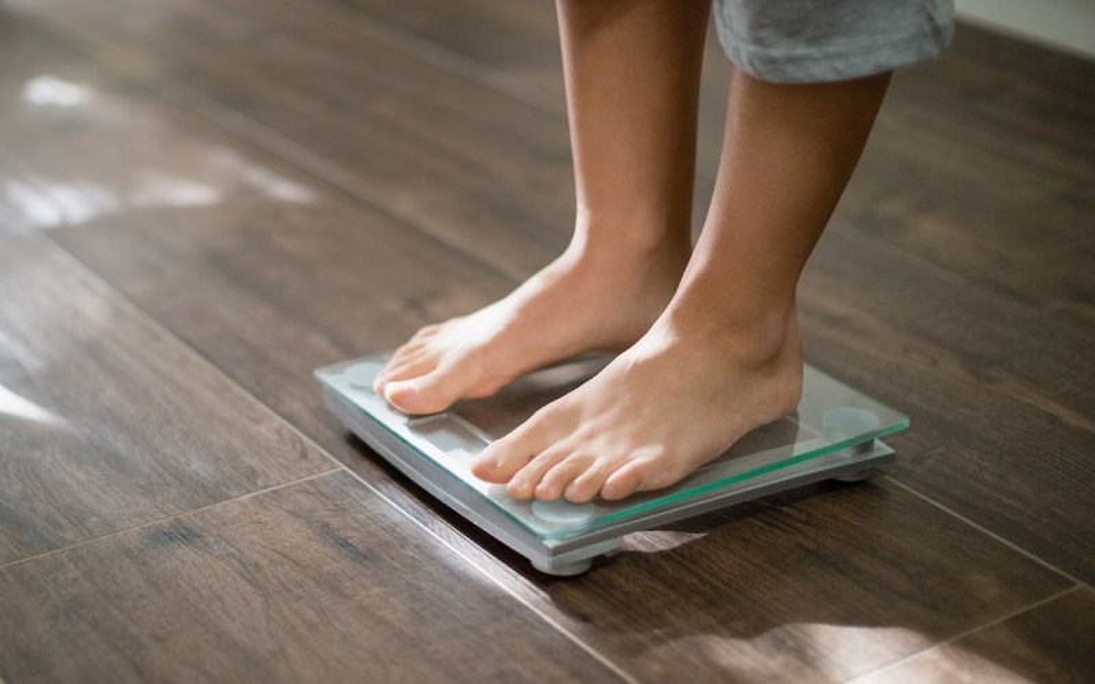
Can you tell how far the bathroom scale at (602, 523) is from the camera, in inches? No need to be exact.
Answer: Depth: 61 inches.
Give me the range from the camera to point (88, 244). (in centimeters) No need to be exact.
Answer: The camera is 212 centimeters from point (88, 244).
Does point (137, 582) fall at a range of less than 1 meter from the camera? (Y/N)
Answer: N
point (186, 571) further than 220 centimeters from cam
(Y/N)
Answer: N
